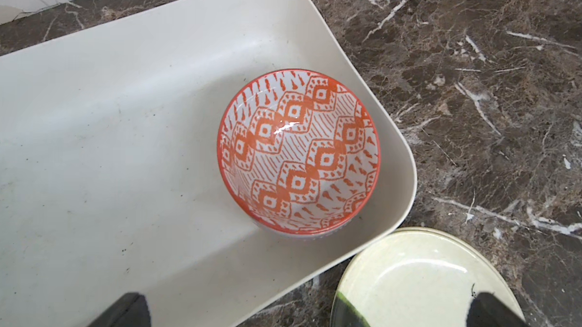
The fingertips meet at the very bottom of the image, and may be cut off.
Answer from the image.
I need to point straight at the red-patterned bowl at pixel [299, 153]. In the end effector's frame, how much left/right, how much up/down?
Left by 5 millimetres, then down by 57 millimetres.
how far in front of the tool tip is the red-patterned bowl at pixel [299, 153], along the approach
Approximately 180 millimetres.
